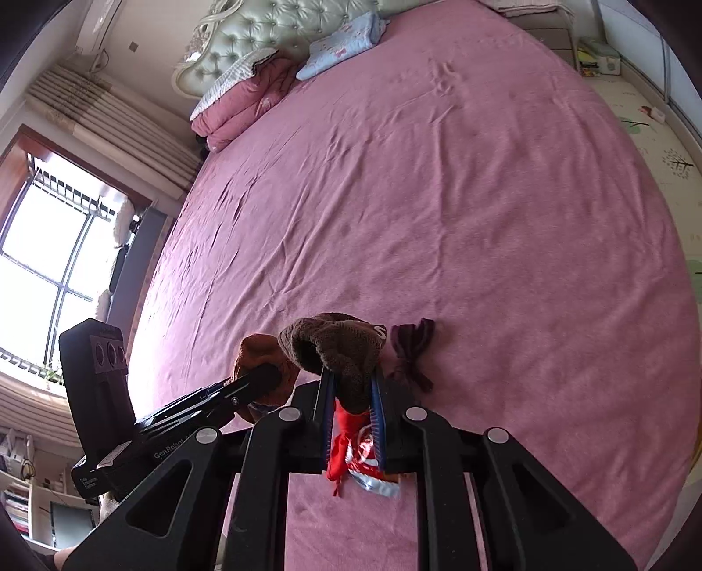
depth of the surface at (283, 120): 913 mm
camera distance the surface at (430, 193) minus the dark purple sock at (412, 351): 73 mm
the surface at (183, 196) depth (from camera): 1789 mm
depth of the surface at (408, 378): 281 mm
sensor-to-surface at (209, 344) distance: 583 mm
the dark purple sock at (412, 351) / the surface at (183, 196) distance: 2244 mm
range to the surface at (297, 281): 469 mm
